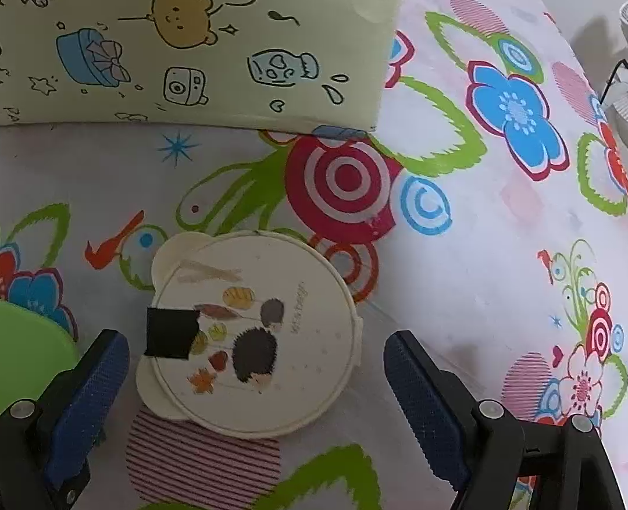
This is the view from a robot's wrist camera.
[request] How far into the scene is the point at (202, 436), counting from the camera? [centimeters] A rough figure will do.
[reply] I'd say 12 cm.
[request] What distance separates the point at (273, 502) from the camera? [centimeters] A rough figure will do.
[reply] Estimated at 11 cm.
[request] Range to the point at (88, 508)? [centimeters] A rough figure will do.
[reply] Roughly 10 cm.
[request] What's the 3D distance the point at (210, 297) to the point at (64, 273)? [centimeters] A rough figure will do.
[reply] approx 7 cm
[request] Find the distance between the point at (542, 140) and the point at (202, 436). [centimeters] A rough figure will do.
[reply] My estimate is 24 cm.
[request] In this photo, does the point at (542, 140) lie less than 30 cm from the point the shot was taken from?
[reply] Yes.
[request] please estimate depth for the point at (64, 273)
[centimeters] A rough figure will do.
[reply] About 12 cm.
